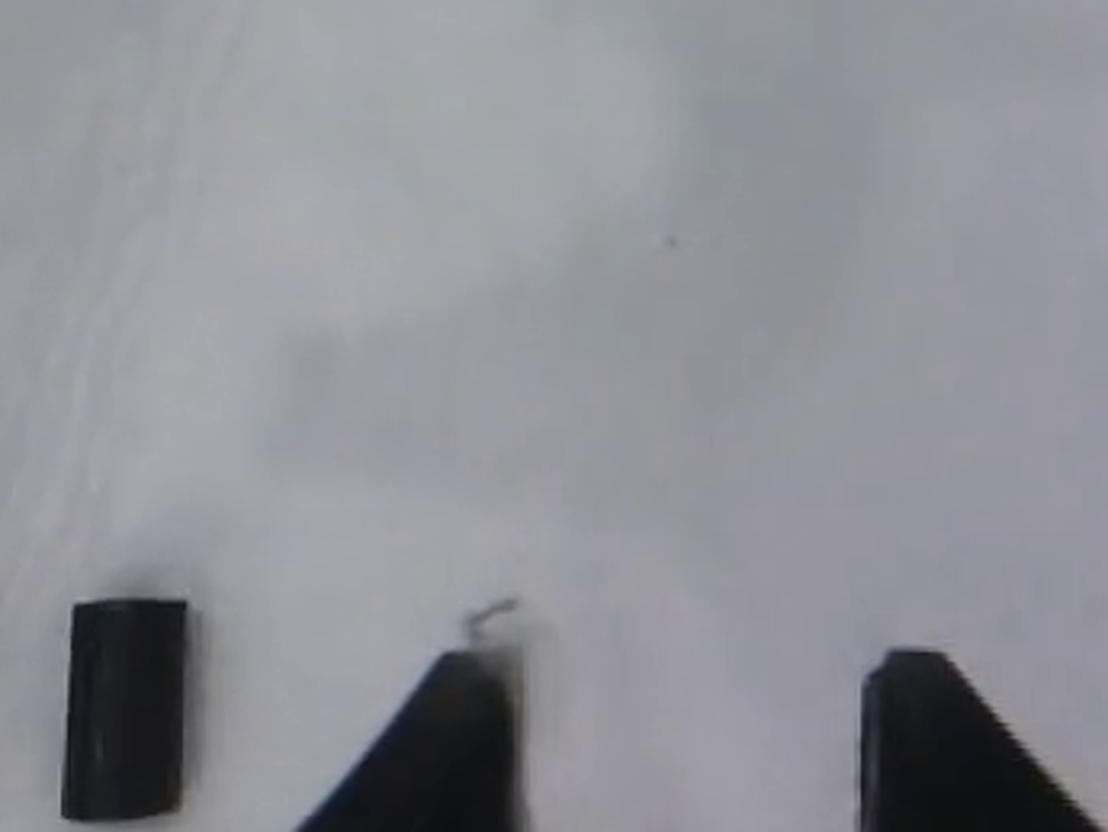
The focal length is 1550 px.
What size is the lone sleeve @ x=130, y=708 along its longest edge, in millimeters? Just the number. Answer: 34
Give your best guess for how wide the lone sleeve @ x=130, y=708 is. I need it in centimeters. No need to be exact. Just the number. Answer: 2
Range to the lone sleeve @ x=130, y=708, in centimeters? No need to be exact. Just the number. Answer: 25
